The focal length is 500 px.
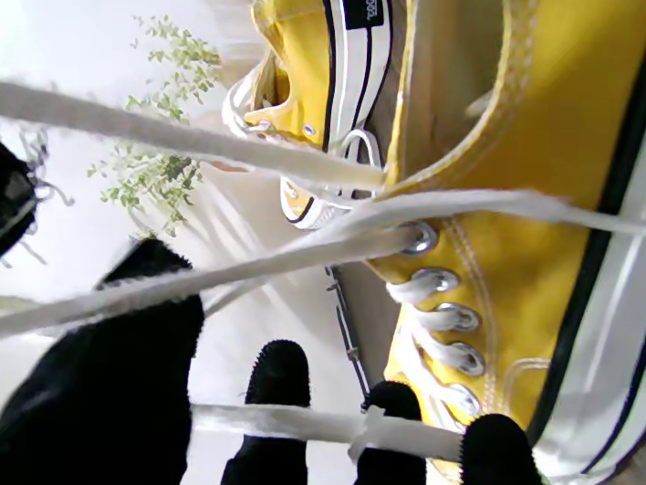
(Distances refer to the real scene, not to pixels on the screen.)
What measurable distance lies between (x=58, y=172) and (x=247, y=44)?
268 millimetres

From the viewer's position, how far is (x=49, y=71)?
19.51 inches

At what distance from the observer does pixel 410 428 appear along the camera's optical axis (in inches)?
4.25

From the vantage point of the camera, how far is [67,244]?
44.0 centimetres

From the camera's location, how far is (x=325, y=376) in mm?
471

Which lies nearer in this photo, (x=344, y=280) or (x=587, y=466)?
(x=587, y=466)

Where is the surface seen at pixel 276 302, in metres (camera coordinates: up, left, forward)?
(-0.059, 0.045, 0.477)

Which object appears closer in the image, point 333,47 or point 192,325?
point 192,325

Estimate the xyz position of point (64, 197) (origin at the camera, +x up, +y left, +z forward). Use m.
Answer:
(0.044, 0.251, 0.455)

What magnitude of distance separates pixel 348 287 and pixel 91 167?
0.279 metres

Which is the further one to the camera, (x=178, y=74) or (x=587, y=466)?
(x=178, y=74)

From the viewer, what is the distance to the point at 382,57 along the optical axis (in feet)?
0.856

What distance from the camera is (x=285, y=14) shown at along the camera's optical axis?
9.71 inches

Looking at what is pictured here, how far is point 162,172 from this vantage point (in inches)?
19.46

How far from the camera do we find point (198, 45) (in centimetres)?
56.9

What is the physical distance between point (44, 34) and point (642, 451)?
23.56 inches

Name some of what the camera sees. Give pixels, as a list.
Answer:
- white shoelace (304, 422)
- shoe (550, 154)

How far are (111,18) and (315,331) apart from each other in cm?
41.0
